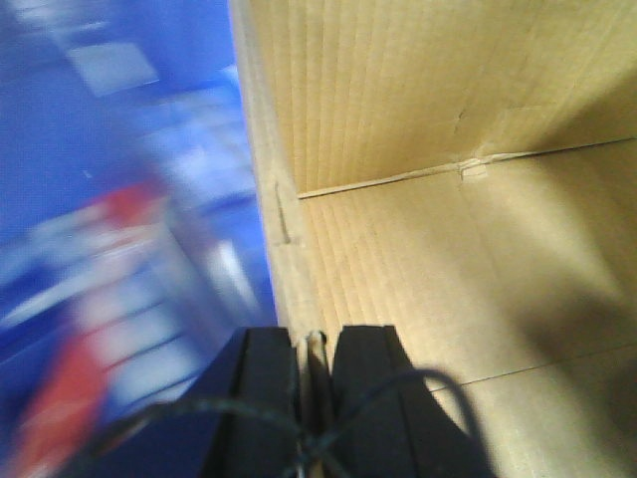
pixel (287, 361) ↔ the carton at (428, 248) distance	248 mm
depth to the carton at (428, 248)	324 mm
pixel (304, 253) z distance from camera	112 mm
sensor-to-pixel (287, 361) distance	91 mm
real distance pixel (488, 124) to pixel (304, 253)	253 mm
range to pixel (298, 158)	307 mm
